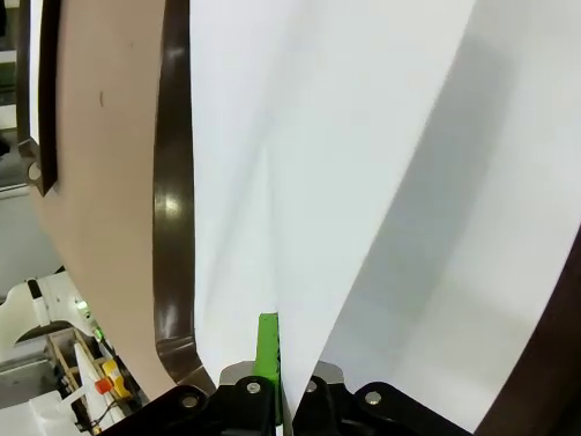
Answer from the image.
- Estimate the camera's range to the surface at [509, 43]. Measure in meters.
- approx. 0.121 m
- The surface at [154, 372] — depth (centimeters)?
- approx. 45.2 cm
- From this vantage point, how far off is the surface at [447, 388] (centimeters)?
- approx. 16.6 cm
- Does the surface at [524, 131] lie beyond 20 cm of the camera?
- no
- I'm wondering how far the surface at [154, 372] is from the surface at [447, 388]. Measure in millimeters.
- approx. 382 mm
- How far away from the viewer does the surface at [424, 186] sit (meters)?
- approx. 0.159 m
